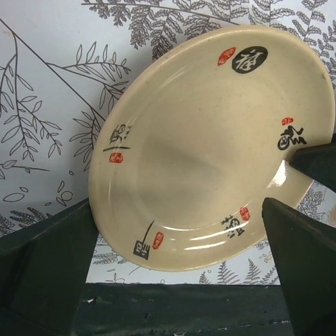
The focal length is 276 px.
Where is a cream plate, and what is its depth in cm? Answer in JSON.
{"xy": [211, 147], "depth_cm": 15.9}
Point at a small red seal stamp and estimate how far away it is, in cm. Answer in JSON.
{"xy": [117, 156], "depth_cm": 13.0}
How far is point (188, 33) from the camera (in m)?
0.125
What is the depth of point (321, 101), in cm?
15.9
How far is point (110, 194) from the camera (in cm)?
13.6
